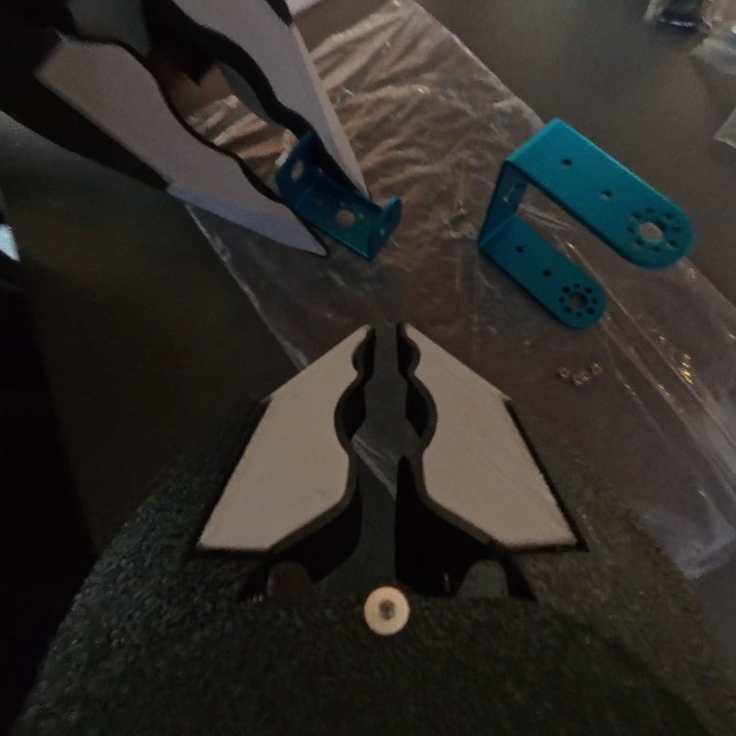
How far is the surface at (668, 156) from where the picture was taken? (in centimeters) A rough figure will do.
~18 cm
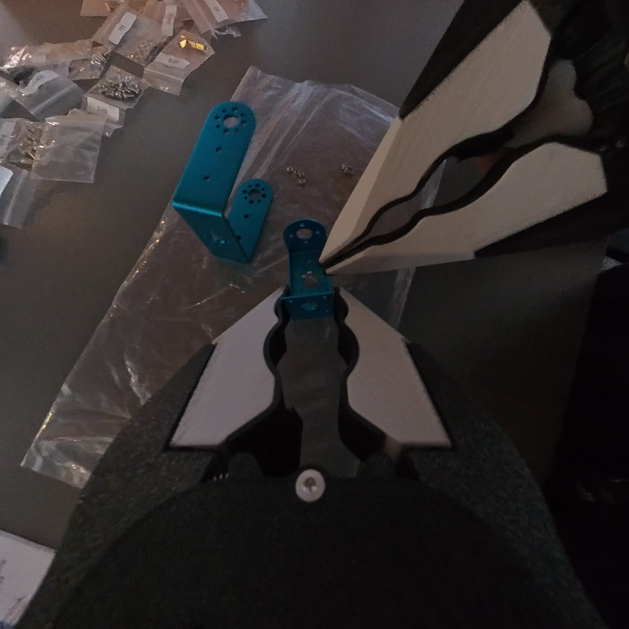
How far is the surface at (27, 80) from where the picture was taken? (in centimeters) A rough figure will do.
~21 cm
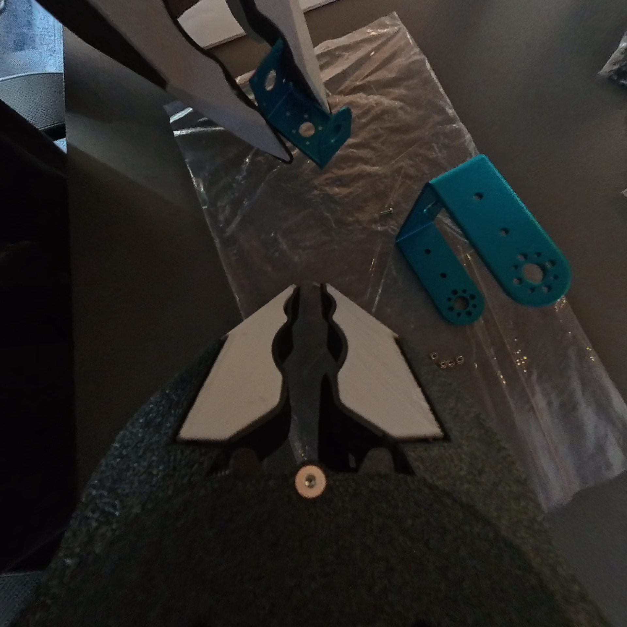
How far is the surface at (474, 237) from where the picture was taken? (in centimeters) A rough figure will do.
~10 cm
